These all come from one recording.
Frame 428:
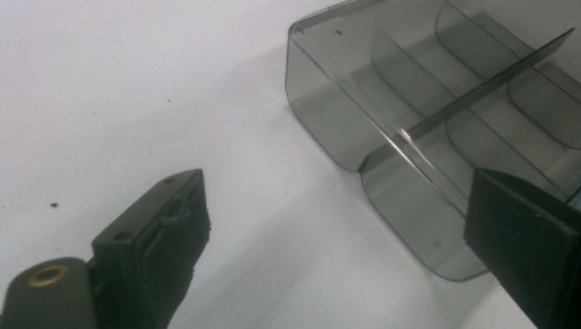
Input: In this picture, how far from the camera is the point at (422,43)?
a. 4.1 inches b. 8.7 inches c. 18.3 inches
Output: b.
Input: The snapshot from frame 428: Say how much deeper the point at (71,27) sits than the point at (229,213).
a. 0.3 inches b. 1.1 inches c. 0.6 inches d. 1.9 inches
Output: d.
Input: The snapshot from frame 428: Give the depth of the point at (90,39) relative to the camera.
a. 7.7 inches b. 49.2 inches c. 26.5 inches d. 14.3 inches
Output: a.
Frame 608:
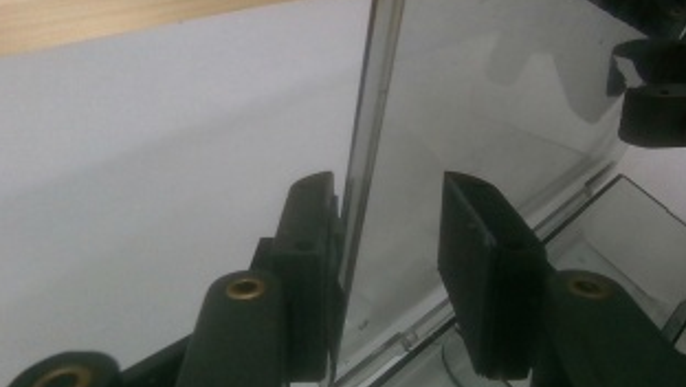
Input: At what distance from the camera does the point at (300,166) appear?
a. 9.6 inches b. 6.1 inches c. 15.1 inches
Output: a.
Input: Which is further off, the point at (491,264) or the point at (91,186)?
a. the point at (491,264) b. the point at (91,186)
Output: b.
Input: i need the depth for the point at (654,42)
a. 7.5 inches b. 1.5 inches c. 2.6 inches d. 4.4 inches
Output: a.
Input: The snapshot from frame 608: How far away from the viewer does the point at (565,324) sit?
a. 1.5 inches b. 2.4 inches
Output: b.
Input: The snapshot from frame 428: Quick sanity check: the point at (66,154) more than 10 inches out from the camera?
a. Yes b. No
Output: b.
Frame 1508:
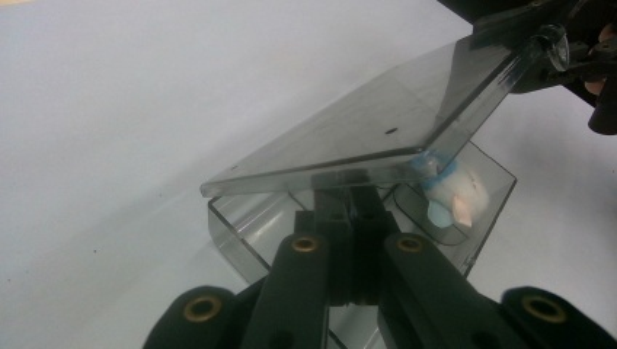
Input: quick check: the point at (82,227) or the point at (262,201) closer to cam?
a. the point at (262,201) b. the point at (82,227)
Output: b.
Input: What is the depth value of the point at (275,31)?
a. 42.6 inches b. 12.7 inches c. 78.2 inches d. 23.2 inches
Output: b.
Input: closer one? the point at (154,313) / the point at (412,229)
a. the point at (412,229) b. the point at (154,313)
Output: b.
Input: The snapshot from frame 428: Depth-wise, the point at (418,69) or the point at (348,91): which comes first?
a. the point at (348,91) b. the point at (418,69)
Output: a.
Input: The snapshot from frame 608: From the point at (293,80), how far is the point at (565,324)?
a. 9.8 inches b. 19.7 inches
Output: a.
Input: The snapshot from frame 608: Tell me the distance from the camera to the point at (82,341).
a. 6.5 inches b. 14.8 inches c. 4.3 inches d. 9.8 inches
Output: a.
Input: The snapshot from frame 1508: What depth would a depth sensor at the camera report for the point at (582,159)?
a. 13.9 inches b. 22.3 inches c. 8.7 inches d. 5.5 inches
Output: a.
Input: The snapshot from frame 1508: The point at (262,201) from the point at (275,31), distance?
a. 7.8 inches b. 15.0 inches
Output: a.
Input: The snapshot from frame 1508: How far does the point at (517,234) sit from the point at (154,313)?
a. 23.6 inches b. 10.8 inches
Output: b.
